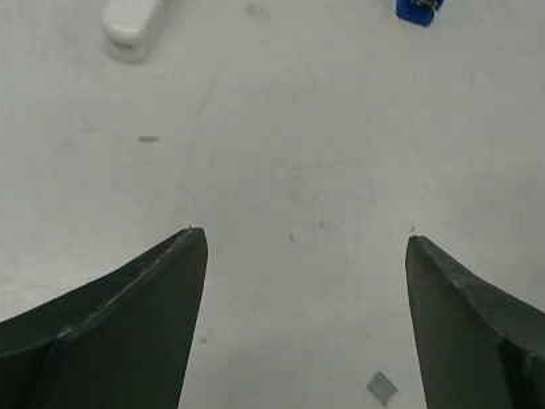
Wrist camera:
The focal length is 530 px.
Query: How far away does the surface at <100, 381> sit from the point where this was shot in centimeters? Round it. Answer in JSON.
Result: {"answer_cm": 9}
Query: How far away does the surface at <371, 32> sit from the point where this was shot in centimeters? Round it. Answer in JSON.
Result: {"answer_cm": 41}
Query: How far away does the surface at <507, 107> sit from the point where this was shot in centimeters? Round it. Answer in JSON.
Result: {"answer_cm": 42}
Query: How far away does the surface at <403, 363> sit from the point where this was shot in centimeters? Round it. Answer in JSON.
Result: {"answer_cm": 35}
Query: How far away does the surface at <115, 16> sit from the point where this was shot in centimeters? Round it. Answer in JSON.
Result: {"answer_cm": 32}
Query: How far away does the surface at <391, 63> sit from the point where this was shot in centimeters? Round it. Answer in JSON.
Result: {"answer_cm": 41}
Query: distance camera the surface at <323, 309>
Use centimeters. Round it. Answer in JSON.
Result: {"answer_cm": 35}
